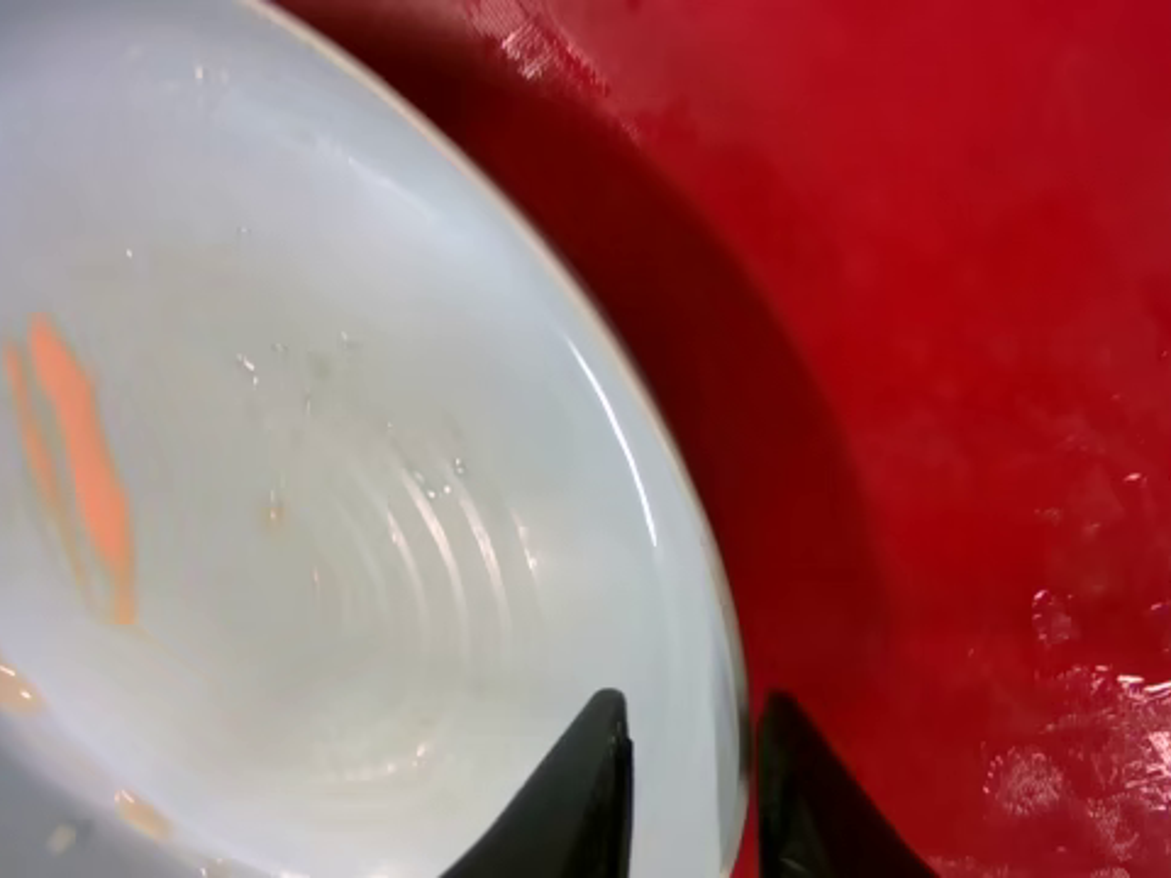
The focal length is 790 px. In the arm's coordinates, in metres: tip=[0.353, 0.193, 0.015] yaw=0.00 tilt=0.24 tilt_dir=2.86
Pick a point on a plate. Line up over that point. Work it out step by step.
Plate: at (286, 510)
Going straight down, the gripper lands at: (716, 654)
Error right in the picture: about -0.068 m
Error up in the picture: about 0.012 m
Picture right, in the arm's axes = (cos(yaw), sin(yaw)) = (cos(0.00), sin(0.00)) = (1.000, 0.000)
Picture up, in the arm's axes = (-sin(yaw), cos(yaw)) = (0.000, 1.000)
Move = error right * picture right + error up * picture up = -0.068 * (1.000, 0.000) + 0.012 * (0.000, 1.000) = (-0.068, 0.012) m
Goal = tip + move = (0.353, 0.193) + (-0.068, 0.012) = (0.285, 0.205) m
Length of the move = sqrt((-0.068)^2 + 0.012^2) = 0.069 m
Lined up before the move (within 0.02 m)? 0.069 >= 0.02, so no
